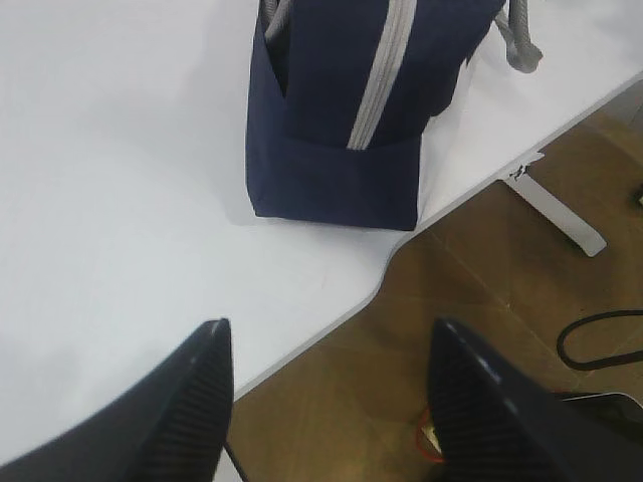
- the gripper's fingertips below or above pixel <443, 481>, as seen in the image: Above
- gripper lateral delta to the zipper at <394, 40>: Right 37 millimetres
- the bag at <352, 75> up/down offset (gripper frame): Up 53 millimetres
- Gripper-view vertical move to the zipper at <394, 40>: Up
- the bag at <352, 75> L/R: Right
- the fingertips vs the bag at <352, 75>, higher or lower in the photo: Lower
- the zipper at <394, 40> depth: 280 millimetres
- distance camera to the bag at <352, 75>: 293 millimetres
